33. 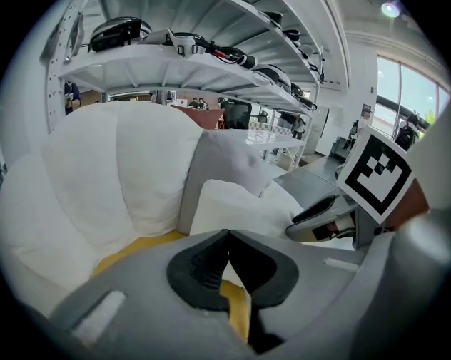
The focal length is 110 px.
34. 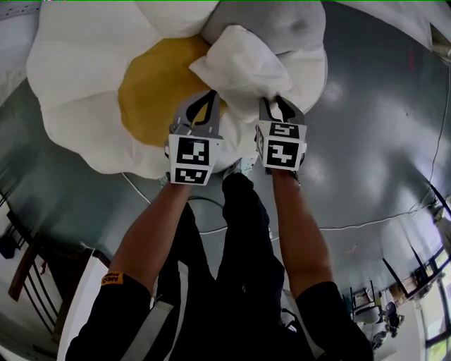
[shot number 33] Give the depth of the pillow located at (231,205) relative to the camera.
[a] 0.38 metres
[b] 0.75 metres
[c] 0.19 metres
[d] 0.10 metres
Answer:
[c] 0.19 metres
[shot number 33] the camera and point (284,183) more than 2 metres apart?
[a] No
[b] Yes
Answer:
[a] No
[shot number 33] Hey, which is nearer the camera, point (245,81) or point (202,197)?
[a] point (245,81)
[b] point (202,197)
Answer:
[b] point (202,197)
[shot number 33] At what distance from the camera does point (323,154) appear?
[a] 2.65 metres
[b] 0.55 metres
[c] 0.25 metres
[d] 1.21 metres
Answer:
[a] 2.65 metres
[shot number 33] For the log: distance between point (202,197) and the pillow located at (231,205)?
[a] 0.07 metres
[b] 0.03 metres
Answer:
[a] 0.07 metres
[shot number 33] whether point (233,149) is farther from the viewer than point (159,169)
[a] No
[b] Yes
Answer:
[b] Yes
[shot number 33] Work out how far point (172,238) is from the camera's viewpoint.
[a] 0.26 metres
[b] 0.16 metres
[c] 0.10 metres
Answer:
[a] 0.26 metres
